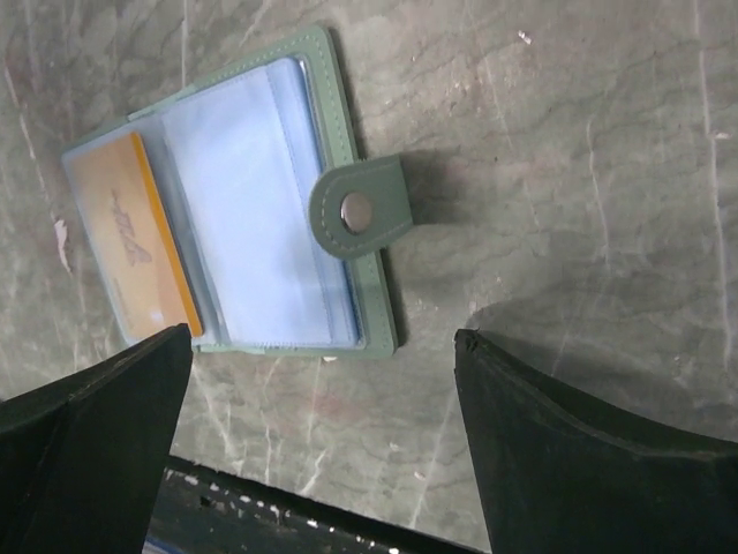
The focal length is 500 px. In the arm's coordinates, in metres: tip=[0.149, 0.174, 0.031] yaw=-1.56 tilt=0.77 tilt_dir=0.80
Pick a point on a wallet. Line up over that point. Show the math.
Wallet: pixel (242, 218)
Going straight down, the gripper lands at: (356, 313)
Gap right in the picture ~ -0.047 m
Gap up in the picture ~ 0.027 m
Picture right, in the arm's axes = (cos(yaw), sin(yaw)) = (cos(-1.56), sin(-1.56)) = (0.011, -1.000)
Picture up, in the arm's axes = (-sin(yaw), cos(yaw)) = (1.000, 0.011)
Move = gap right * picture right + gap up * picture up = -0.047 * (0.011, -1.000) + 0.027 * (1.000, 0.011) = (0.026, 0.047) m
Goal = tip + move = (0.149, 0.174) + (0.026, 0.047) = (0.175, 0.221) m
Distance to move = sqrt(0.026**2 + 0.047**2) = 0.054 m
Lined up already (within 0.02 m)? 0.054 >= 0.02, so no
